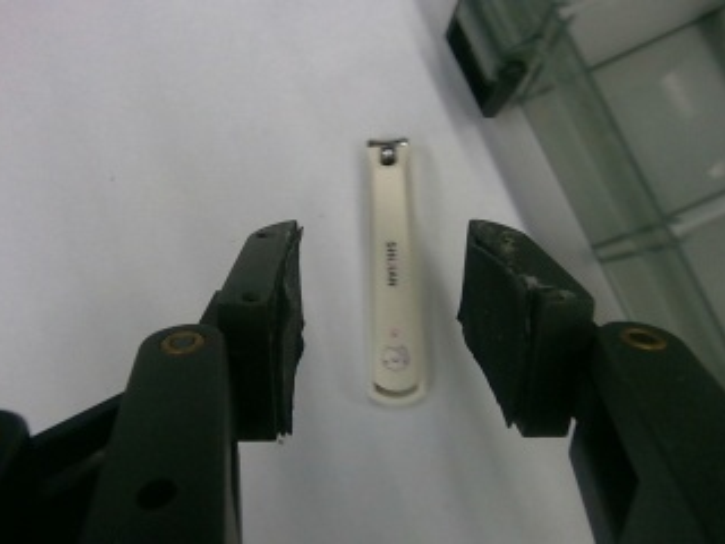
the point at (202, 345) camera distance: 2.8 inches.
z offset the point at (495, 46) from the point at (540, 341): 1.4 inches.
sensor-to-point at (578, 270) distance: 5.3 inches.
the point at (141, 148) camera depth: 5.8 inches.
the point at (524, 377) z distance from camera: 3.2 inches.
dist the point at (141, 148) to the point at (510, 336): 4.8 inches.
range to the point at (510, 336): 3.3 inches.
